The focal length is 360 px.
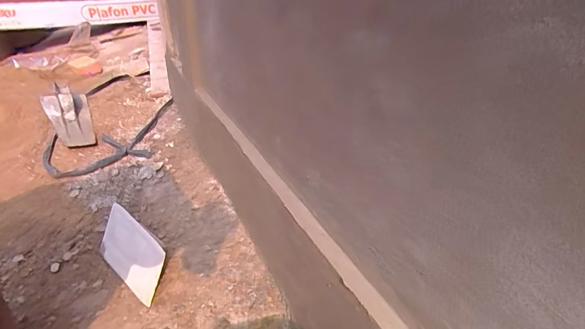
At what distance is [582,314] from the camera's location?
148mm

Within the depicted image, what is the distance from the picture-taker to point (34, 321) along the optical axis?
47.5 cm

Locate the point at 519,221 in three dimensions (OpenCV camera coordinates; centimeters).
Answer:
(10.4, 2.6, 16.2)

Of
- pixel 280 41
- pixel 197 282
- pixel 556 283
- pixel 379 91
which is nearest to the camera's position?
pixel 556 283

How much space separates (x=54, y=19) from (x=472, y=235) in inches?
80.38

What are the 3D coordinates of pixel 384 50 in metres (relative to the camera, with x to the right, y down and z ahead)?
(0.057, -0.070, 0.220)

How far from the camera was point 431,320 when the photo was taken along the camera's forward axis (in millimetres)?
232

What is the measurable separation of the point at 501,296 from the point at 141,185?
25.57 inches

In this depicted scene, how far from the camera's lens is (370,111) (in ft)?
0.83

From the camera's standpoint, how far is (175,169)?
713mm

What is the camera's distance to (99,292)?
0.50 metres

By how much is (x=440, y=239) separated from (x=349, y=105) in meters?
0.12

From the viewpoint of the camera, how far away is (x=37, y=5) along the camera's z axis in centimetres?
165.6

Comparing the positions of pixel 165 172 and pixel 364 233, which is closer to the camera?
pixel 364 233

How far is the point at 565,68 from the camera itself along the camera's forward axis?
136 mm

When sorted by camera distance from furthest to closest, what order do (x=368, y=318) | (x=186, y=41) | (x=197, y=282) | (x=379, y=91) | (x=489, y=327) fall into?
(x=186, y=41) → (x=197, y=282) → (x=368, y=318) → (x=379, y=91) → (x=489, y=327)

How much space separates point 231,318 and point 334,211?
21.3cm

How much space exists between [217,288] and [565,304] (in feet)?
1.29

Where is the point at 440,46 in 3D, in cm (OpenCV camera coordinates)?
(7.6, -6.1, 18.2)

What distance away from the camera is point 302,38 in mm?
322

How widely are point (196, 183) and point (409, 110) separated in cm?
52.7

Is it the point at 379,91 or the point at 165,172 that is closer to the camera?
the point at 379,91

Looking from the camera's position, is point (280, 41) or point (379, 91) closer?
point (379, 91)
